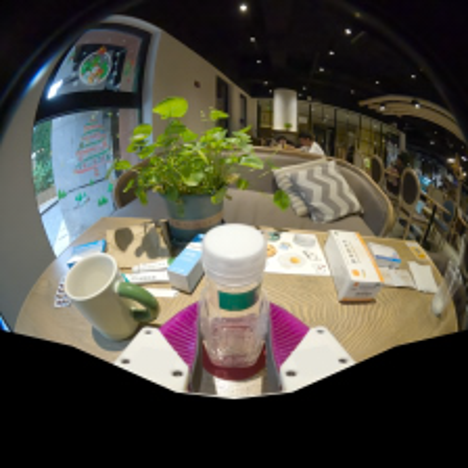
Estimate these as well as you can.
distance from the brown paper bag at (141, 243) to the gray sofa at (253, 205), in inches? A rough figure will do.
33
